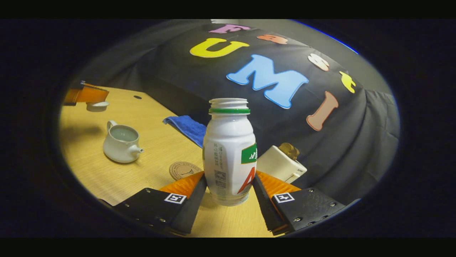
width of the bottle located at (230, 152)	52mm
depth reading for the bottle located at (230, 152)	98mm
